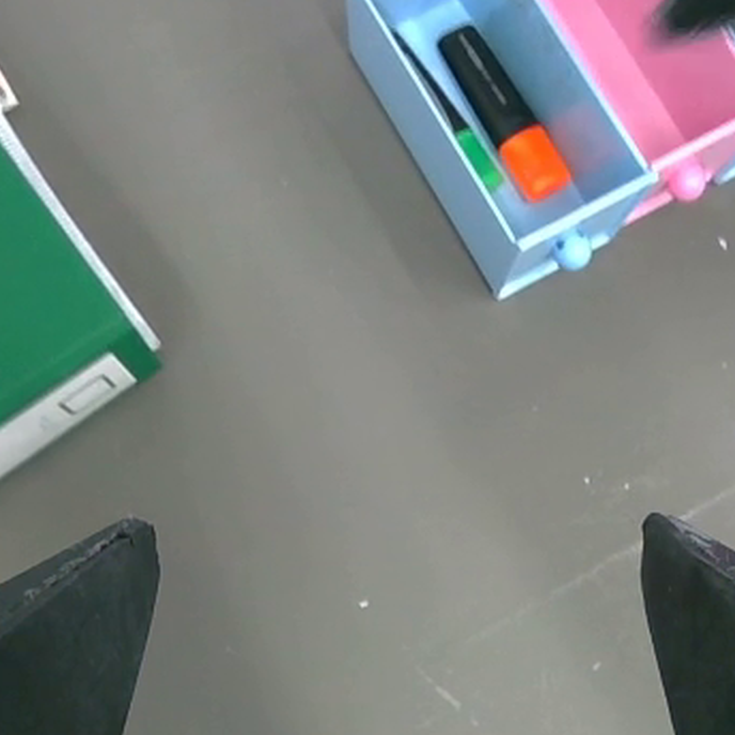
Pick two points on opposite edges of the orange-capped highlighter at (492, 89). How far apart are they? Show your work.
True size: about 10.6 cm
Opposite edges: (457, 28), (551, 193)
Size in the image = sqrt((551 - 457)^2 + (193 - 28)^2) = 190 px
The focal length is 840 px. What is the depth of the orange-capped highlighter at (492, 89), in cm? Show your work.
Depth = focal length * true size / size in the image = 840 * 10.6 / 190 = 46.9 cm
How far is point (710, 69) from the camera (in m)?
0.415
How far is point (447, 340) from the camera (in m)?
0.438
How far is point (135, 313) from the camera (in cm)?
42.4
